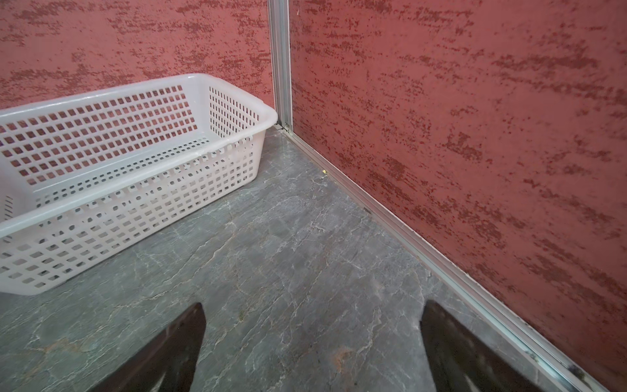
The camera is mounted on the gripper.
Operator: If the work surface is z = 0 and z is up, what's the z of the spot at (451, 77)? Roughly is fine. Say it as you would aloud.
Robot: sixteen centimetres
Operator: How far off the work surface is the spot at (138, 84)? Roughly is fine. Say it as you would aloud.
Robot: eleven centimetres
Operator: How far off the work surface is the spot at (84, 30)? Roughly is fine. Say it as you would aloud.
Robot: eighteen centimetres
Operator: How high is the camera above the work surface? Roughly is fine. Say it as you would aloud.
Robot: twenty-three centimetres
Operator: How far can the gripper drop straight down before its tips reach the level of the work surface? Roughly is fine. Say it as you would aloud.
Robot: thirteen centimetres
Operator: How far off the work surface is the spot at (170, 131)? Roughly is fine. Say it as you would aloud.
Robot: three centimetres
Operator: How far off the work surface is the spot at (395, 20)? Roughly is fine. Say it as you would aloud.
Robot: twenty centimetres
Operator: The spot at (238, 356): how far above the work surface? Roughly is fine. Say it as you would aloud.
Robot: zero centimetres
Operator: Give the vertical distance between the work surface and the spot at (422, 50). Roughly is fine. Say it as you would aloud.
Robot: eighteen centimetres
